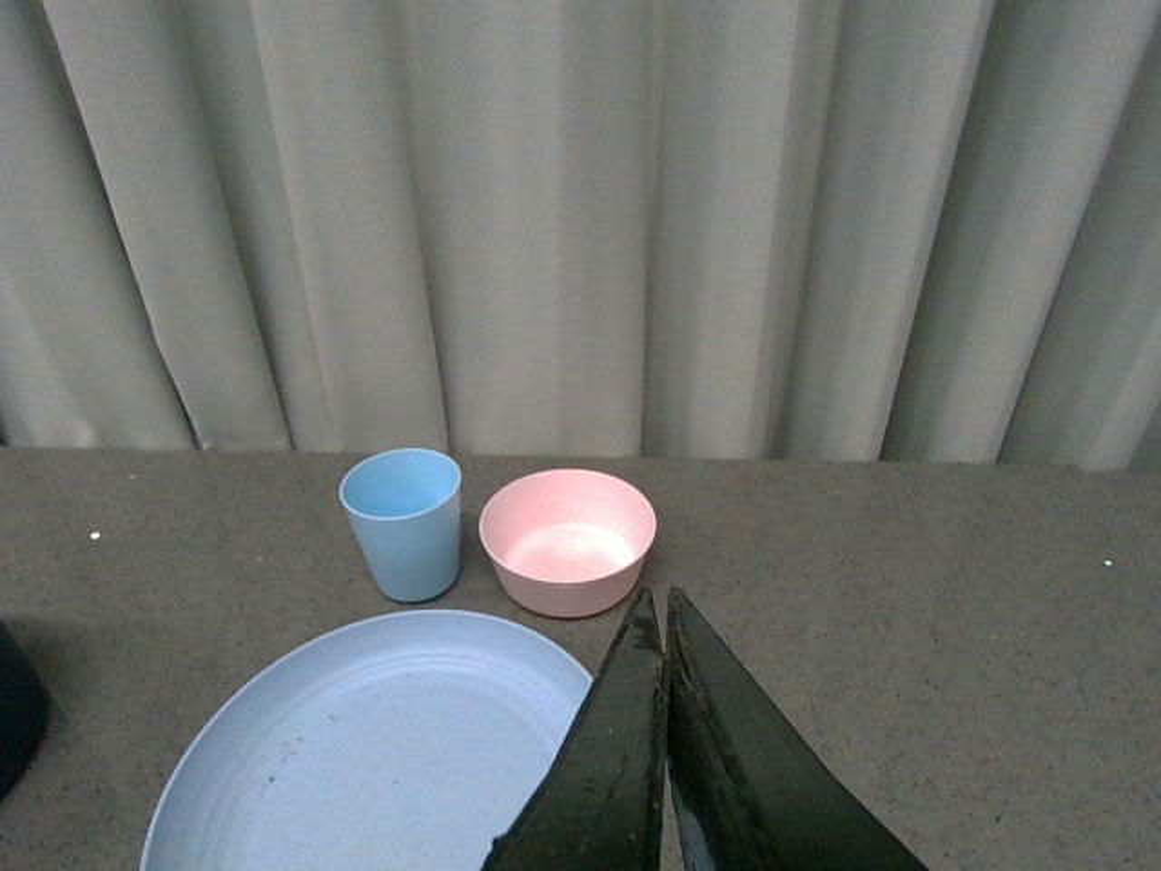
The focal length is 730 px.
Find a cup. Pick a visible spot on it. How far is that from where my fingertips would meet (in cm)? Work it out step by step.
Where the fingertips would meet: at (638, 606), depth ~ 10.0 cm
Cup: at (401, 494), depth ~ 50.0 cm
Forward = object depth - fingertip depth = 50.0 - 10.0 = 40.0 cm
Right of the fingertips ~ -13.2 cm
Down from the fingertips ~ 1.2 cm
Total distance = sqrt(forward**2 + right**2 + down**2) = sqrt(40.0**2 + (-13.2)**2 + 1.2**2) = 42.1 cm
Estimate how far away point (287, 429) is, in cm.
64.7
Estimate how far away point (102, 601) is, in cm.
49.1
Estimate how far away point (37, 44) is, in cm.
47.7
